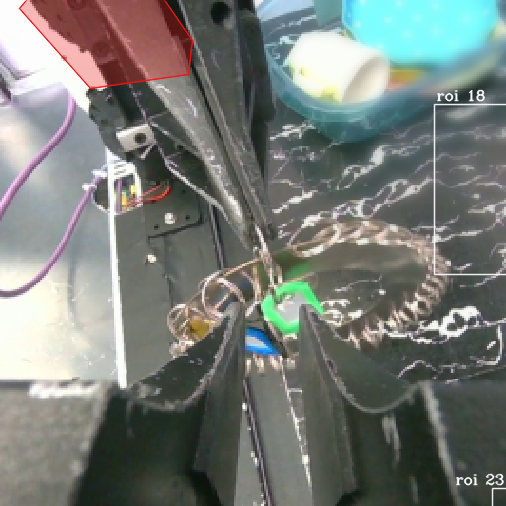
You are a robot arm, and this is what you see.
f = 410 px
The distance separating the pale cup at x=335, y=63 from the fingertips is 41 cm.
